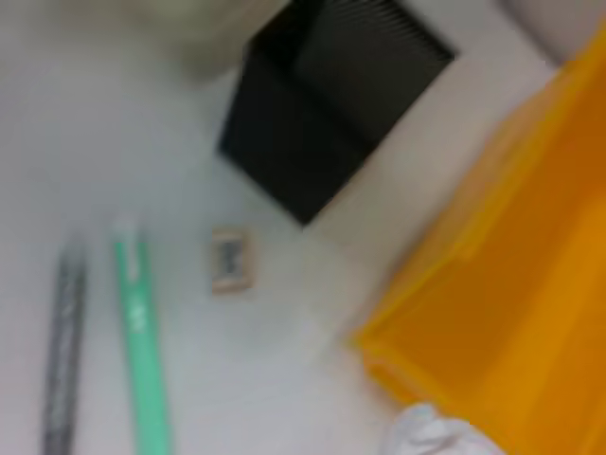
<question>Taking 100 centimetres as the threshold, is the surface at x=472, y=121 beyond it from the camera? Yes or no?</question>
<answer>No</answer>
